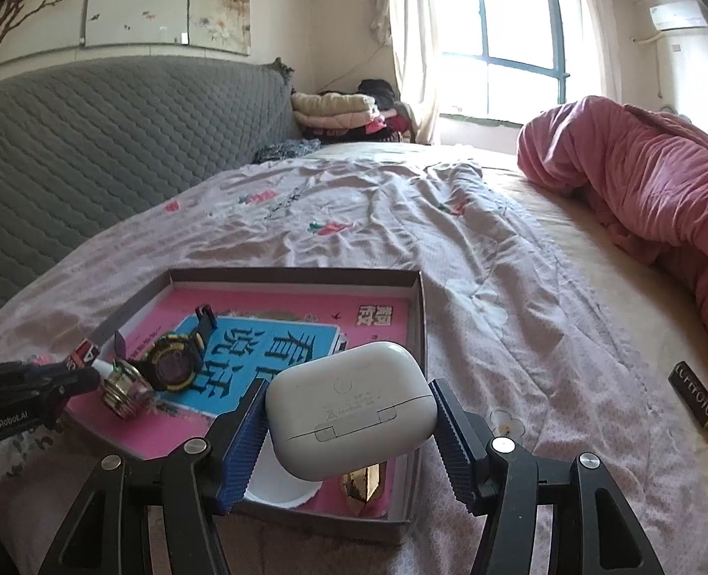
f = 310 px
Question: Tell me how far into the scene the white earbud case @ (x=352, y=406) sits, measured from the camera. Answer in a sentence.
Answer: The scene depth at the white earbud case @ (x=352, y=406) is 3.7 inches.

Question: Tell me how far into the scene the point at (x=381, y=569) sits, measured from the camera. Tell me briefly.
Answer: The scene depth at the point at (x=381, y=569) is 3.9 inches.

Question: Tell me how far into the scene the point at (x=455, y=85) sits, measured from the camera. Tell me briefly.
Answer: The scene depth at the point at (x=455, y=85) is 104.3 inches.

Question: Tell me how far into the scene the point at (x=113, y=410) sits, measured from the camera. Tell me briefly.
Answer: The scene depth at the point at (x=113, y=410) is 6.2 inches.

